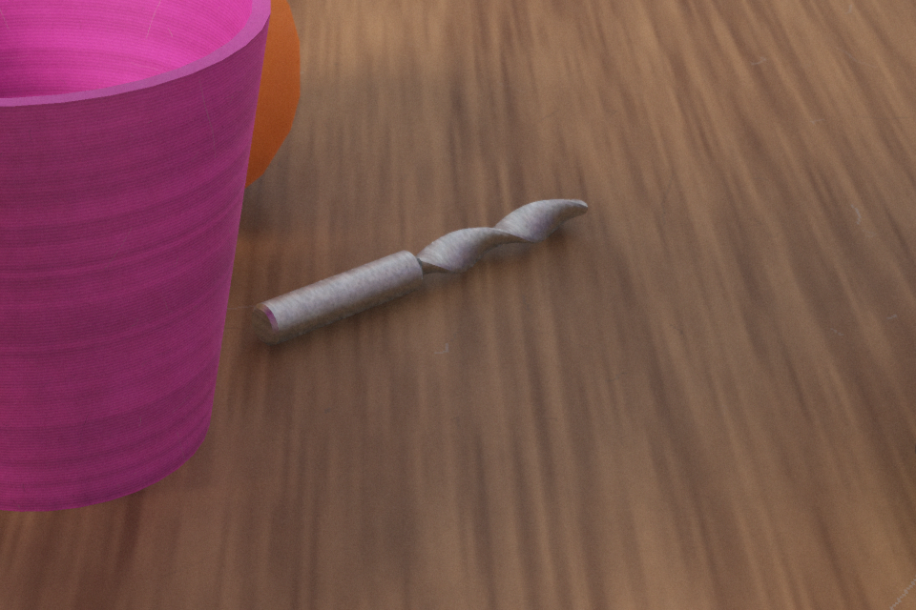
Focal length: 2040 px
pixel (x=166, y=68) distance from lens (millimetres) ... 363
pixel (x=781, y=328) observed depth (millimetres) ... 403
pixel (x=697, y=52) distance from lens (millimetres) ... 528
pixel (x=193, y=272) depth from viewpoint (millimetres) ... 330
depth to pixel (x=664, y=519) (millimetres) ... 345
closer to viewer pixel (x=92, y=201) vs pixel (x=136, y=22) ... pixel (x=92, y=201)
